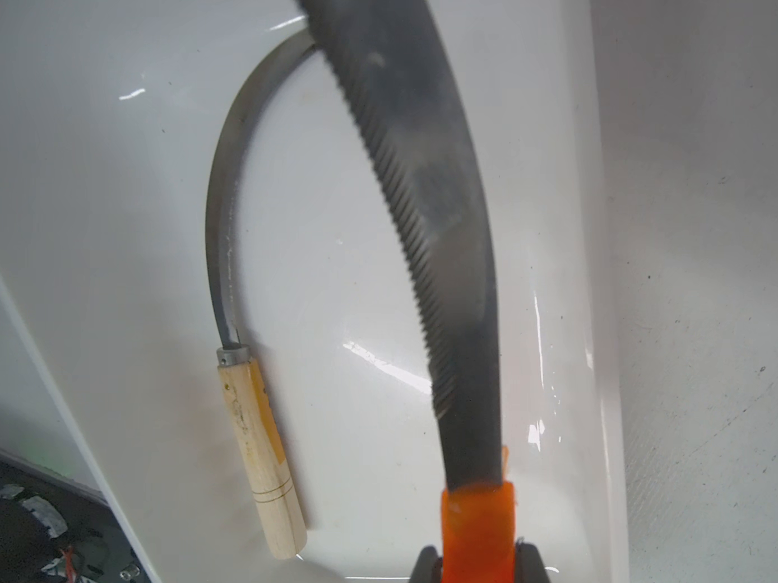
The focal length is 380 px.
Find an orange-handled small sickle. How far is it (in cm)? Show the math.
Pixel: (477, 508)
Edge pixels: (441, 576), (513, 576)
Span in the image = 513 - 441 = 72 px
Actual span ≈ 1.5 cm
Depth = focal length * actual span / span in the image = 380 * 1.5 / 72 = 7.9 cm
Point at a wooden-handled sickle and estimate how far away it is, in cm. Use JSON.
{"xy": [237, 368], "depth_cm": 22.0}
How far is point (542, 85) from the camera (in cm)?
16.4
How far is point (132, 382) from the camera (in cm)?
18.6
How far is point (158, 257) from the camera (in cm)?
20.1
